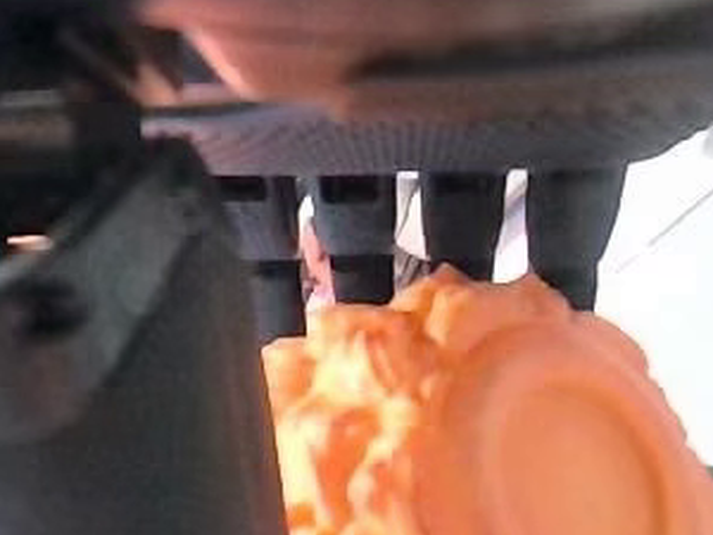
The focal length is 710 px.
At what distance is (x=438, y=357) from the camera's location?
0.286ft

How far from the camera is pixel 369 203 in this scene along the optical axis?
108 mm

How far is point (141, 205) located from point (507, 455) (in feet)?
0.177

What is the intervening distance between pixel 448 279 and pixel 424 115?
0.040m

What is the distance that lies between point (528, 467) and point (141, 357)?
0.177 ft

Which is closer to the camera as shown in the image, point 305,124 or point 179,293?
point 179,293

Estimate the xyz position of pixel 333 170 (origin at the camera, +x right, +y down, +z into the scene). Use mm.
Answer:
(-3, -11, 87)

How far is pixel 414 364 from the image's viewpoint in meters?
0.087

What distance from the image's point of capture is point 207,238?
0.050m

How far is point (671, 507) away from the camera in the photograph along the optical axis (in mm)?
89

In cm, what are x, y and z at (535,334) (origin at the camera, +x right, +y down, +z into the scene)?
(2.3, 0.9, 9.2)

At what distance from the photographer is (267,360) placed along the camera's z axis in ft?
0.324

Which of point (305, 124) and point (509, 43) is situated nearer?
point (509, 43)

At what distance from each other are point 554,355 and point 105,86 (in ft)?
0.205

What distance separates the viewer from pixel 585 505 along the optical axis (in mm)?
84

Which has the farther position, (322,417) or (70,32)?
(322,417)

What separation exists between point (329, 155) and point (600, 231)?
0.047 m

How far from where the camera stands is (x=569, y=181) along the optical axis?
10.2 cm

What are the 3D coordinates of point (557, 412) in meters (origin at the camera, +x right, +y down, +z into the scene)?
(0.025, 0.018, 0.088)

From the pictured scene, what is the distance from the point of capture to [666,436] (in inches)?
3.68

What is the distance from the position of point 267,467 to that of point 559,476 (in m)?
0.044
